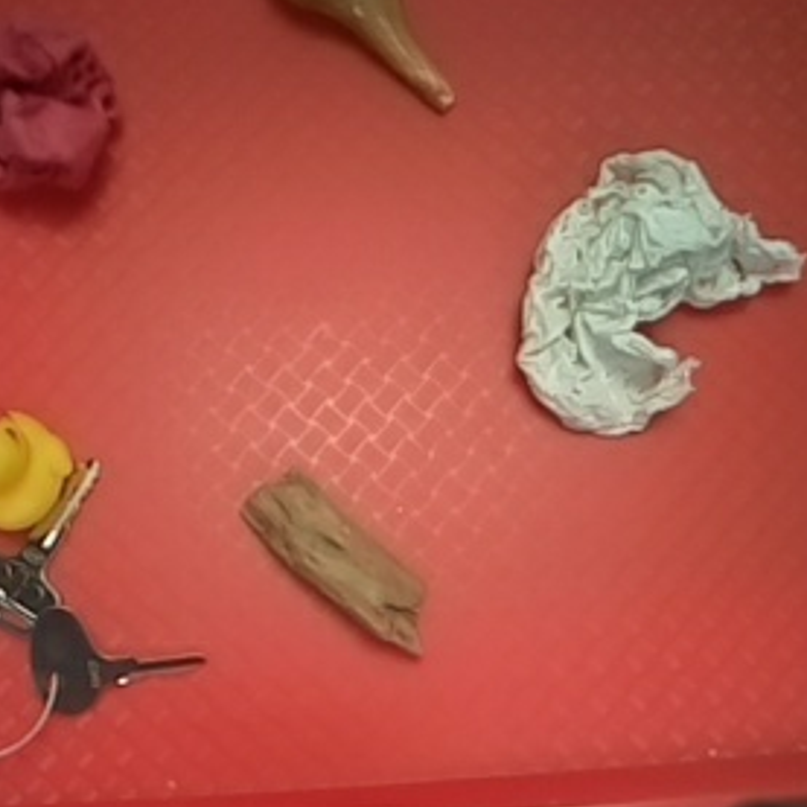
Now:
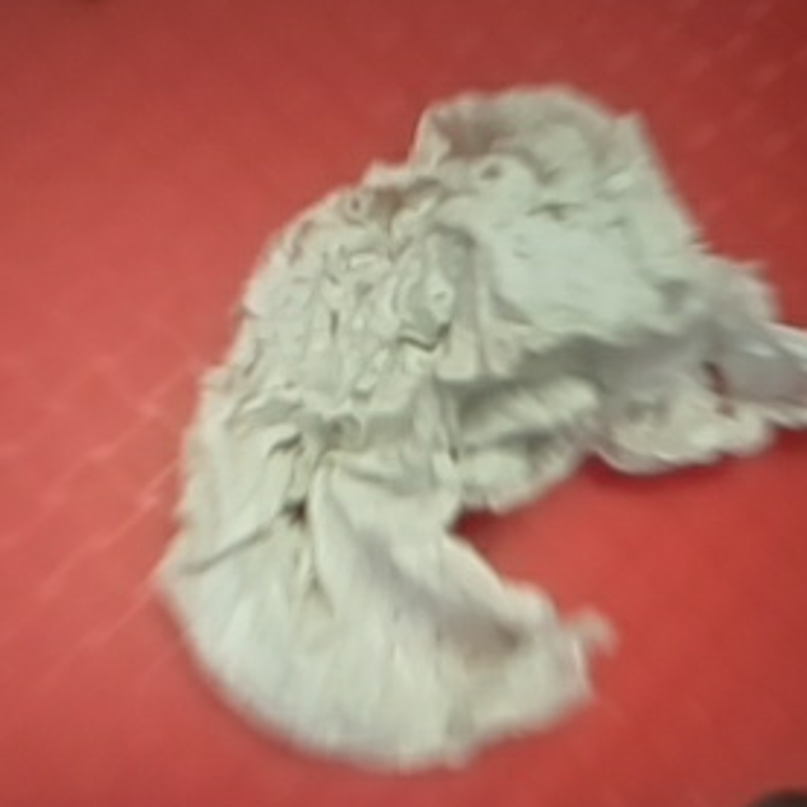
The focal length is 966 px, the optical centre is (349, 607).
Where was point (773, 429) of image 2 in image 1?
[763, 284]
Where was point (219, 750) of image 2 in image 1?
[539, 436]
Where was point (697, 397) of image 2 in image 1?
[729, 273]
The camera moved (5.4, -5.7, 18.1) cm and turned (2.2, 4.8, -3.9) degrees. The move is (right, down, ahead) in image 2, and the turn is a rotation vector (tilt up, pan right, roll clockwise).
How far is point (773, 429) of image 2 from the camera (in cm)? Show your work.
In image 1: (763, 284)
Lens distortion: too large to triangulate
Depth by eye ≈ 13.6 cm
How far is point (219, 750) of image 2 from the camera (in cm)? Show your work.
In image 1: (539, 436)
Lens distortion: small
With the camera's turn undone = (539, 436) rotated by (-2.2, -4.8, 3.9) degrees = (465, 486)
Parallax in y = 486 − 750 = -264 px
Pixels from centre = 486 − 607 = -121 px
Depth = (focal length × move down − pixels from centre × move ahead) / parallax = (966 × (-5.7) − (-121) × 18.1) / (-264) = (-5506.2 − (-2190.1)) / (-264) = -3316.1 / (-264) = 12.6 cm
